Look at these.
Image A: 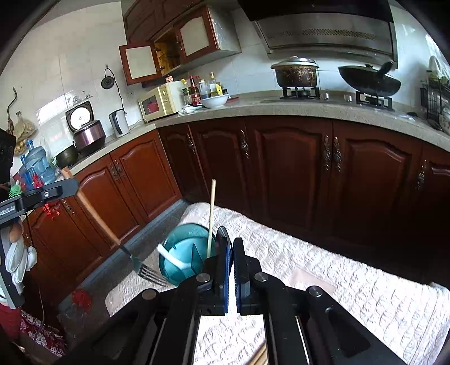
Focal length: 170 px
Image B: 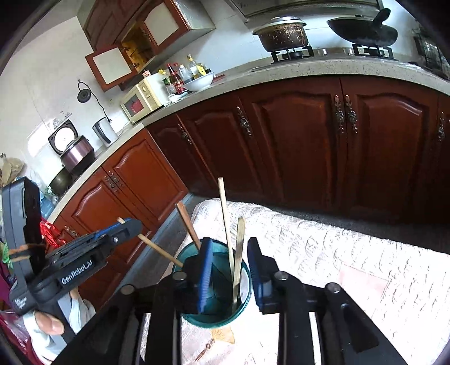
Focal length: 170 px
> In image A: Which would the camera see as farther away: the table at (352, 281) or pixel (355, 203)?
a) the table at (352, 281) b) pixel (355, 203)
b) pixel (355, 203)
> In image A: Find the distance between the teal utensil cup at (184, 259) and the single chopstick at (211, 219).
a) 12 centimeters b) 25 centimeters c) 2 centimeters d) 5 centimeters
a) 12 centimeters
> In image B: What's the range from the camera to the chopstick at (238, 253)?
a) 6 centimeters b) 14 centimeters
b) 14 centimeters
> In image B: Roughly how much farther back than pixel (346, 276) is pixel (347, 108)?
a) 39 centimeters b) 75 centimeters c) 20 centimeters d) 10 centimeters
c) 20 centimeters
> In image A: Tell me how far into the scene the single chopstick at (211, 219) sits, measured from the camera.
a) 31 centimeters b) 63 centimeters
a) 31 centimeters
